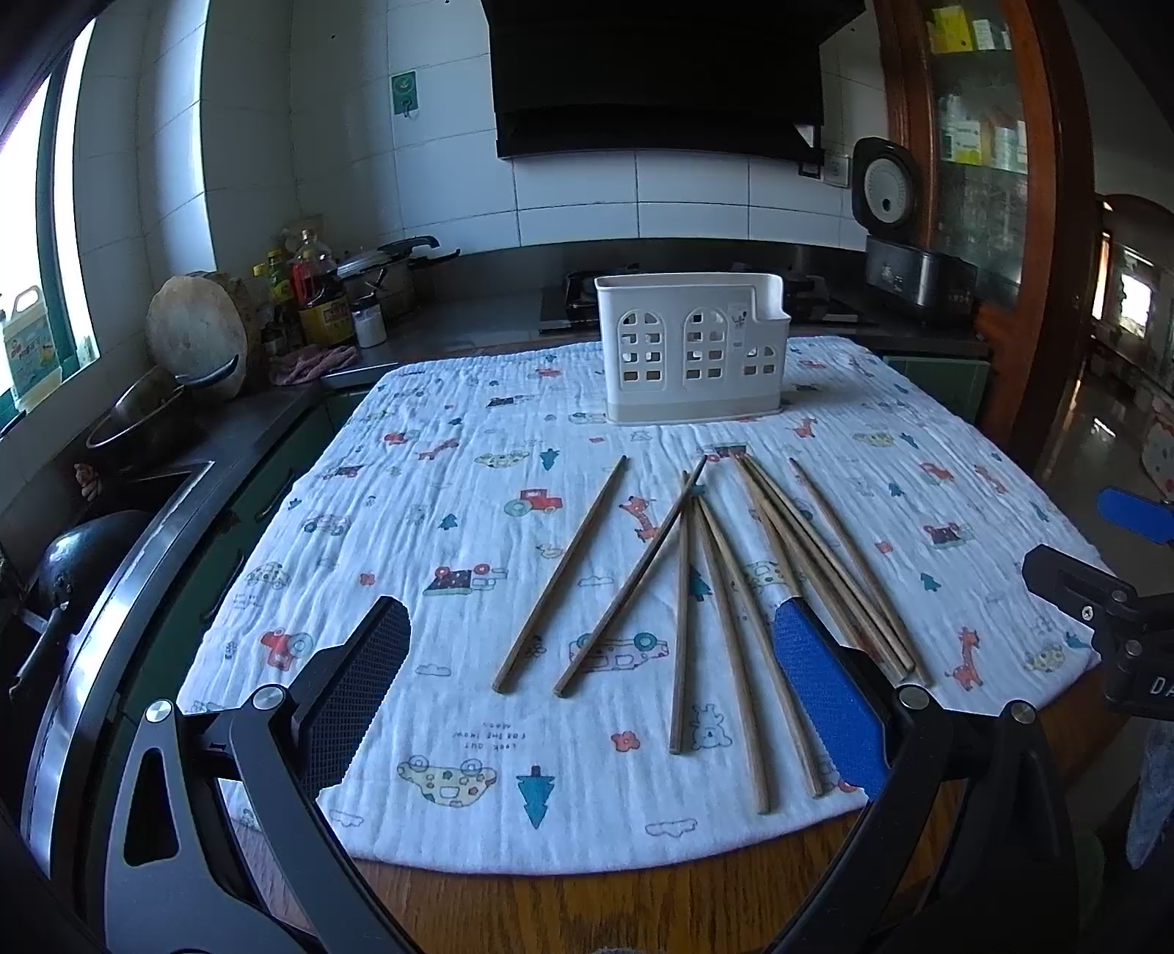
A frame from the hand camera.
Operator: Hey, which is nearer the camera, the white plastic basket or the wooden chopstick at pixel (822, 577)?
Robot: wooden chopstick
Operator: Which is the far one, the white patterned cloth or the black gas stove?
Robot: black gas stove
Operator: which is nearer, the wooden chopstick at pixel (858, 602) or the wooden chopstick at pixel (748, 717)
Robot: wooden chopstick at pixel (748, 717)
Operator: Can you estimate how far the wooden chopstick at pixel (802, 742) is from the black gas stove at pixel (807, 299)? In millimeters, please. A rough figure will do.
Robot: 1031
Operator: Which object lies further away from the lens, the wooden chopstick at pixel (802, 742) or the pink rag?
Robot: pink rag
